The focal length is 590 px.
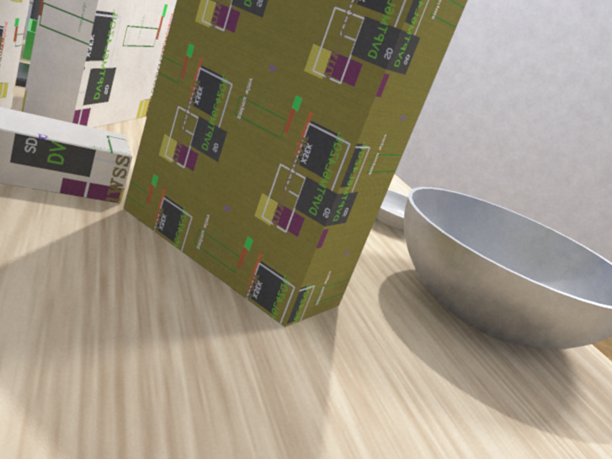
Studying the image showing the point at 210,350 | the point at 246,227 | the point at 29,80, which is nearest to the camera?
the point at 210,350

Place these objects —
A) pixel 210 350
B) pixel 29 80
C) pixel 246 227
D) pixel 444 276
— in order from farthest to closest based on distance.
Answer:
pixel 29 80 → pixel 444 276 → pixel 246 227 → pixel 210 350

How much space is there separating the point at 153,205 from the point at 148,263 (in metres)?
0.053

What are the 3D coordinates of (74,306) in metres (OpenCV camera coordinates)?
(-0.114, 0.038, 0.292)

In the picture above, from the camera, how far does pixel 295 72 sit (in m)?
0.321

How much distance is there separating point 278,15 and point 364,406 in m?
0.213

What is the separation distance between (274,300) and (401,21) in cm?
16.7

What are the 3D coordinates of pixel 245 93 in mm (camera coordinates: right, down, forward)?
(-35, -79, 342)

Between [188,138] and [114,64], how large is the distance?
22.3cm

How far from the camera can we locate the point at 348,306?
1.299ft

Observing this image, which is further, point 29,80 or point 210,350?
point 29,80

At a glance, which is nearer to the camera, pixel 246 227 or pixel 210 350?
pixel 210 350

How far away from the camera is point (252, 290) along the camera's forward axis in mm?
354

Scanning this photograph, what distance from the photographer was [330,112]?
31.0cm

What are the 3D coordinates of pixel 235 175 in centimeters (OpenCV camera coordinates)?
(-4.2, -3.2, 35.2)

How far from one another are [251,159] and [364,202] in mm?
71

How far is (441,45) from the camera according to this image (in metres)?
0.324

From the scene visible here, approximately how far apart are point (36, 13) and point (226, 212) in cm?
175.5

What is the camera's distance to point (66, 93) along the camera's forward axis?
510 mm

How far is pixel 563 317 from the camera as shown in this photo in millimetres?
369

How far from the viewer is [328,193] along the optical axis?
12.44 inches

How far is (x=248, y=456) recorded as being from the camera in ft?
0.788

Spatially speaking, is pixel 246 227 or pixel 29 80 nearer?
pixel 246 227
